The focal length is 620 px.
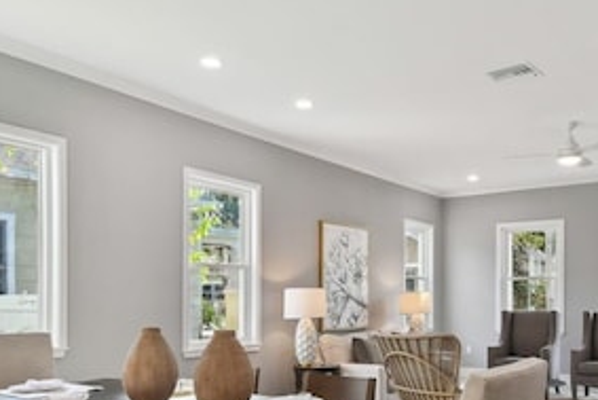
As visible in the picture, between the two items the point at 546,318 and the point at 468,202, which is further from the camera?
the point at 468,202

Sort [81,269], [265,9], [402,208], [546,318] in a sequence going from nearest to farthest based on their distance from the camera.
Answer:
1. [265,9]
2. [81,269]
3. [546,318]
4. [402,208]

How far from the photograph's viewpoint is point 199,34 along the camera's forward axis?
3865 mm

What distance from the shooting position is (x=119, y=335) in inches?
174

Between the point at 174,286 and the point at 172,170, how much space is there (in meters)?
0.90

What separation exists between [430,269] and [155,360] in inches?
268

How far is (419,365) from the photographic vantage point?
4305 millimetres

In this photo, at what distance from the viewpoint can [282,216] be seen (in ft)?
19.9

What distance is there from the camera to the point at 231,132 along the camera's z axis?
221 inches

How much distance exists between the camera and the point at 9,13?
12.1 feet

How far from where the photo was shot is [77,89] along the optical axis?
14.6 ft

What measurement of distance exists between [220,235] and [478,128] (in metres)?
2.49

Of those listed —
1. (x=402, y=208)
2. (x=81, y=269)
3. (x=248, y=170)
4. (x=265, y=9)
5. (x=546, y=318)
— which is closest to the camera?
(x=265, y=9)

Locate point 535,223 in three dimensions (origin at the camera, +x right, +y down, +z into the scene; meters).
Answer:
(3.19, 0.33, 8.21)

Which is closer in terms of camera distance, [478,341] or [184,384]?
[184,384]

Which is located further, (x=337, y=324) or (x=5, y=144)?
(x=337, y=324)

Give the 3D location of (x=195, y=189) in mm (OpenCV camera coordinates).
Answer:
(-838, -58, 5308)

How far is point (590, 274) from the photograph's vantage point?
7.62 metres

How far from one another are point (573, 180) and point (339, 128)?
3795mm

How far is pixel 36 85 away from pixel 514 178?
19.1ft

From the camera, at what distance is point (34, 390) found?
2.73 m

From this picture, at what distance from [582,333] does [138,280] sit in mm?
5630

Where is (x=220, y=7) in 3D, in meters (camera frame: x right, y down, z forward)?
(-0.39, -0.98, 3.51)
